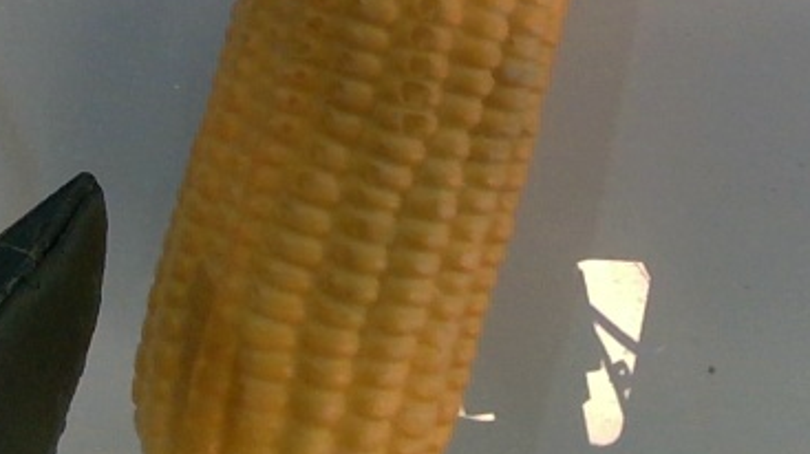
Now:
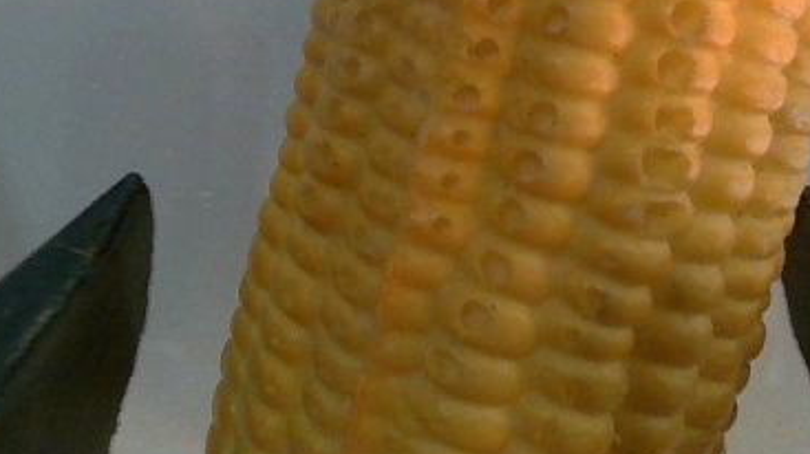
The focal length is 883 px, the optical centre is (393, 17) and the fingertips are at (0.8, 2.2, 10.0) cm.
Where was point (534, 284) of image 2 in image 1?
[339, 163]
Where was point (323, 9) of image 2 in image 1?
[236, 7]
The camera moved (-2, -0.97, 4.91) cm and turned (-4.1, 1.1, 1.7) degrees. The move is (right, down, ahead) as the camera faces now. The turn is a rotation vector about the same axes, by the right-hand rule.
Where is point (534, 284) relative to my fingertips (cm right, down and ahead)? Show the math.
In image 1: (339, 163)
Lens distortion: small
With the camera's turn undone = (339, 163) rotated by (4.1, -1.1, -1.7) degrees = (326, 101)
Shift in x = 326 − 534 = -208 px
Pixels from centre = 326 − 393 = -67 px
Depth = (focal length × move right − pixels from centre × move ahead) ÷ shift = (883 × (-2) − (-67) × 4.91) ÷ (-208) = (-1766 − (-328.97)) ÷ (-208) = -1437.03 ÷ (-208) = 6.9 cm
Right of the camera = (x − centre x) × depth ÷ focal length = (534 − 393) × 6.9 ÷ 883 = 1.1 cm
Down from the camera = (y − centre y) × depth ÷ focal length = (284 − 17) × 6.9 ÷ 883 = 2.1 cm
From the fingertips = (right, down, depth) − fingertips = (1.1, 2.1, 6.9) − (0.8, 2.2, 10.0) = (0.3, -0.1, -3.1) cm
Between the fingers? maybe
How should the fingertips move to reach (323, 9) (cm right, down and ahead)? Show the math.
In image 1: (236, 7)
Lens distortion: small
With the camera's turn undone = (236, 7) rotated by (4.1, -1.1, -1.7) degrees = (217, -52)
Shift in x = 217 − 323 = -106 px
Pixels from centre = 217 − 393 = -176 px
Depth = (focal length × move right − pixels from centre × move ahead) ÷ shift = (883 × (-2) − (-176) × 4.91) ÷ (-106) = (-1766 − (-864.16)) ÷ (-106) = -901.84 ÷ (-106) = 8.5 cm
Right of the camera = (x − centre x) × depth ÷ focal length = (323 − 393) × 8.5 ÷ 883 = -0.7 cm
Down from the camera = (y − centre y) × depth ÷ focal length = (9 − 17) × 8.5 ÷ 883 = -0.1 cm
From the fingertips = (right, down, depth) − fingertips = (-0.7, -0.1, 8.5) − (0.8, 2.2, 10.0) = (-1.5, -2.3, -1.5) cm
Between the fingers? no
